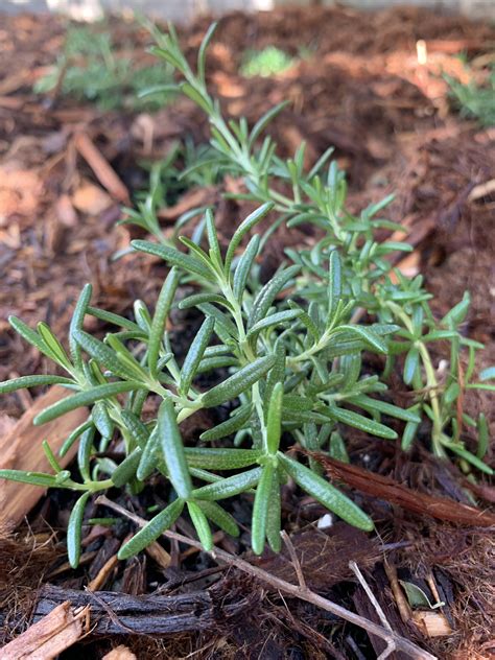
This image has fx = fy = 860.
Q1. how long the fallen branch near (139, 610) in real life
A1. Judging from the image, the fallen branch near (139, 610) is about 6.8 cm long.

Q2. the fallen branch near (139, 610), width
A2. The real width of the fallen branch near (139, 610) is roughly 1.3 cm.

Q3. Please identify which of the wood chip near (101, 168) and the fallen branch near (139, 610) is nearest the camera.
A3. Of the wood chip near (101, 168) and the fallen branch near (139, 610), nearest the camera position is the fallen branch.

